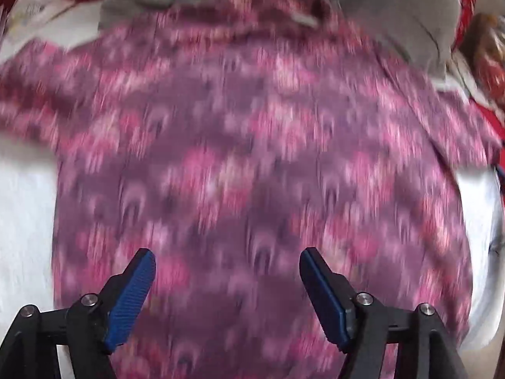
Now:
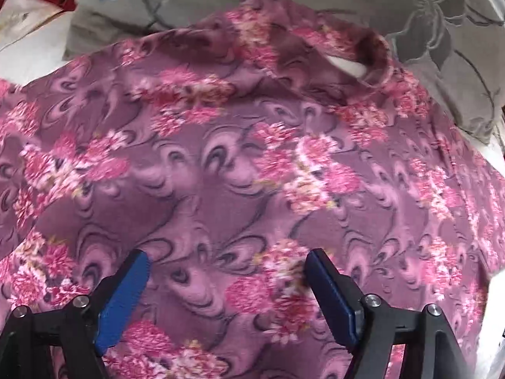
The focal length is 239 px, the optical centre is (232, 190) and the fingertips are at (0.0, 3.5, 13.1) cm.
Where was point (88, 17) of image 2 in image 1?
[119, 0]
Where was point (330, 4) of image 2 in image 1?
out of view
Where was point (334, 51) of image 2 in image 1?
[295, 11]
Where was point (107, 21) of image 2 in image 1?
[135, 3]
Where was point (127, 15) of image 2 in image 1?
out of view
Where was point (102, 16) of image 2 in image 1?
out of view
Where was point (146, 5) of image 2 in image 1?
out of view
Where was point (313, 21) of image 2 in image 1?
out of view
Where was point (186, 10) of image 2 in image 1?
out of view
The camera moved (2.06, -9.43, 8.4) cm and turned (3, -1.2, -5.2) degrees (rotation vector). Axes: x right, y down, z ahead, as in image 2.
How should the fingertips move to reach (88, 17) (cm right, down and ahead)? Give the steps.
Match in image 1: (119, 0)
Lens distortion: too large to triangulate
Estimated depth ~ 16.7 cm
Right of the camera ~ -15.1 cm
Down from the camera ~ -18.2 cm
Offset = (right, down, depth) - fingertips = (-15.1, -18.2, 16.7) - (0.0, 3.5, 13.1) = (-15.1, -21.7, 3.6) cm
Would closing now pinch that exact spot? no
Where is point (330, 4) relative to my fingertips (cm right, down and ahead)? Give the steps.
Match in image 1: out of view, so can't triangulate
Estimated depth ~ 16.0 cm
Right of the camera ~ 9.4 cm
Down from the camera ~ -17.7 cm
Offset = (right, down, depth) - fingertips = (9.4, -17.7, 16.0) - (0.0, 3.5, 13.1) = (9.4, -21.2, 2.9) cm
Would closing now pinch that exact spot? no
